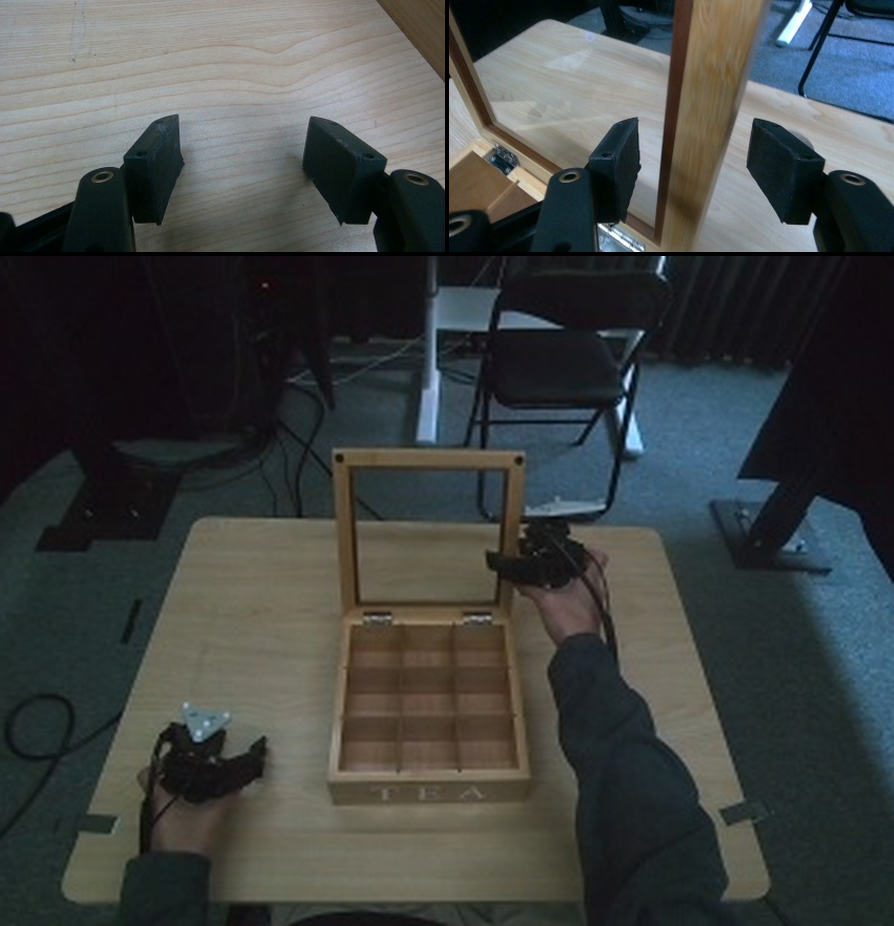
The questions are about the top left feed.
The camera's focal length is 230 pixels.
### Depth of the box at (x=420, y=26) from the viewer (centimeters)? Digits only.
13.6

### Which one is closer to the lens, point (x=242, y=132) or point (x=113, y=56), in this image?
point (x=242, y=132)

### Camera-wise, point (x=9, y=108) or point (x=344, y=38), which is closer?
point (x=9, y=108)

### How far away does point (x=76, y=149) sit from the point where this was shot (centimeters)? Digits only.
11.0

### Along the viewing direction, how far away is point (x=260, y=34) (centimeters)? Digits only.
14.5

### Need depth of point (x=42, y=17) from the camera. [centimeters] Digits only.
15.3

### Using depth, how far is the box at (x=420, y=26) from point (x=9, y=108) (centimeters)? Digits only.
23.8

